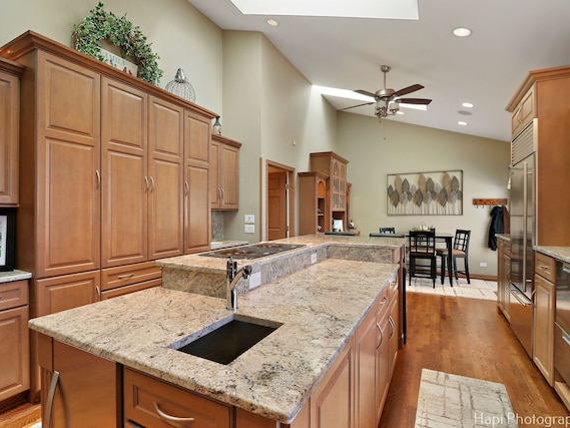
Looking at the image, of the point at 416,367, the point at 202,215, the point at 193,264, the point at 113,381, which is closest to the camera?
the point at 113,381

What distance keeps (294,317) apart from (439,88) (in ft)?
15.3

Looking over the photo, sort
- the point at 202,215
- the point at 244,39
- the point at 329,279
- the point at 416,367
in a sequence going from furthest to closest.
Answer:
the point at 244,39
the point at 202,215
the point at 416,367
the point at 329,279

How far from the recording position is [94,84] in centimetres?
233

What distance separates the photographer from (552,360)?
2347 millimetres

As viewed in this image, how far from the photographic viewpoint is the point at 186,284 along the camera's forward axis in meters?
1.66

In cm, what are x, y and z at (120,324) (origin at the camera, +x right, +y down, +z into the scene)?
(-62, 41, 116)

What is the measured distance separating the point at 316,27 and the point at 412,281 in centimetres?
484

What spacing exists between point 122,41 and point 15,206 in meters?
1.73

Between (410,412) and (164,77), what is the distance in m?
4.01

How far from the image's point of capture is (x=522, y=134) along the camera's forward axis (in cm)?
300

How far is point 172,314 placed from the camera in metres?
1.29

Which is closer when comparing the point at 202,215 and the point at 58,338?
the point at 58,338

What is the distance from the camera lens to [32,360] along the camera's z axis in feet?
6.72

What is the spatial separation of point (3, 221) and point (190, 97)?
2.34 meters

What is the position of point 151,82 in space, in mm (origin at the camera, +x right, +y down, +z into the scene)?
(-1302, -1280, 3023)

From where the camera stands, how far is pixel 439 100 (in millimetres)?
5220

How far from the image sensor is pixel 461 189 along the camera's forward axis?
7051mm

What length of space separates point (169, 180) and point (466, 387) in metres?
3.03

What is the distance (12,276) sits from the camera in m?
1.92

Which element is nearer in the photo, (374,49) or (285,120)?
(374,49)

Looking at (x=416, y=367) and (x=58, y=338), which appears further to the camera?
(x=416, y=367)

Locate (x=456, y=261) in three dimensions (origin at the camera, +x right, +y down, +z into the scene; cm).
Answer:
(372, 103, 706)
